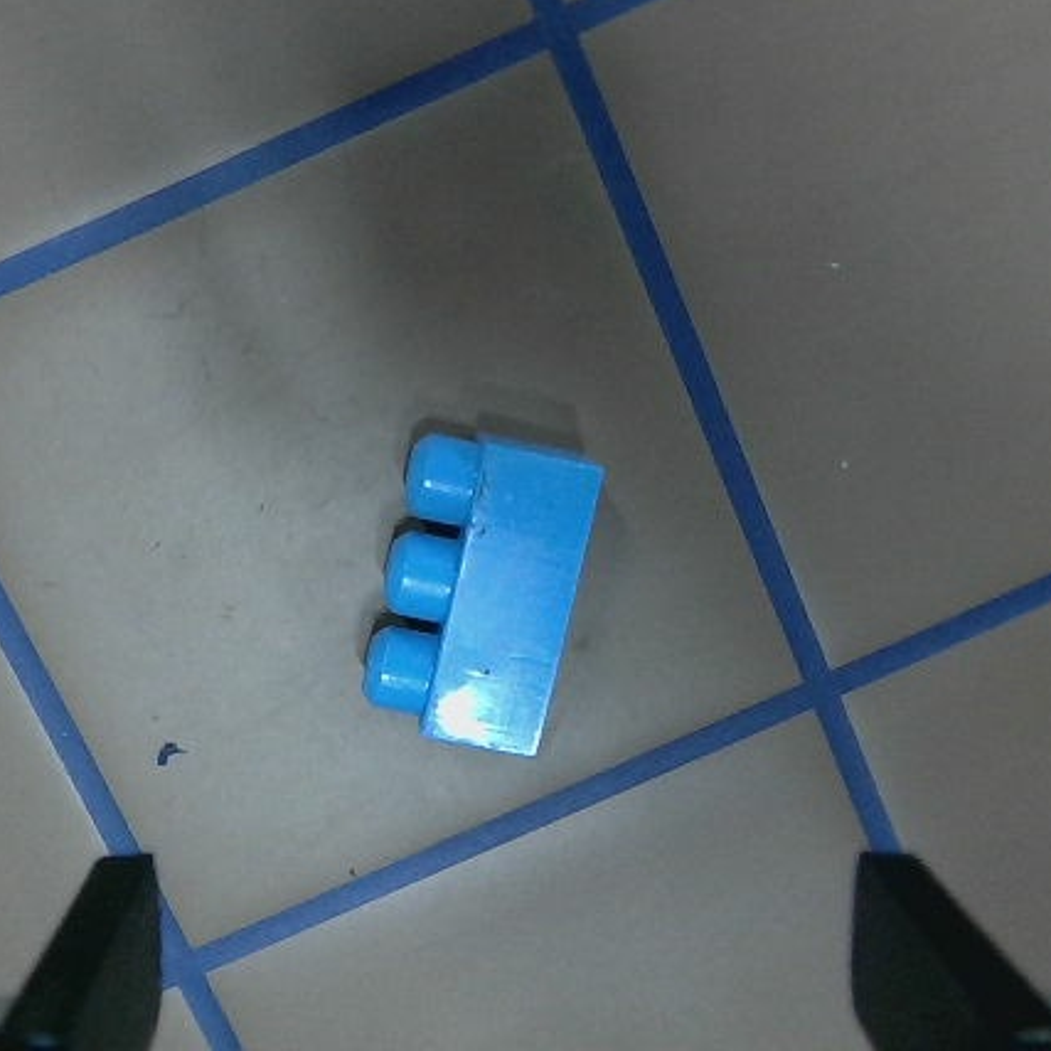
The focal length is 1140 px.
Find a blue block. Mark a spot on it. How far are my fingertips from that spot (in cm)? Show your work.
Where the fingertips would meet: pixel (513, 874), depth ≈ 16.0 cm
Blue block: pixel (493, 584), depth ≈ 34.9 cm
Forward = object depth - fingertip depth = 34.9 - 16.0 = 18.9 cm
Right of the fingertips ≈ 0.9 cm
Down from the fingertips ≈ -2.1 cm
Total distance = √(forward² + right² + down²) = √(18.9² + 0.9² + (-2.1)²) = 19.0 cm
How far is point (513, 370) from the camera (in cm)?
37.2
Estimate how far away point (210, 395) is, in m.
0.368
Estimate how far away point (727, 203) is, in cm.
36.8
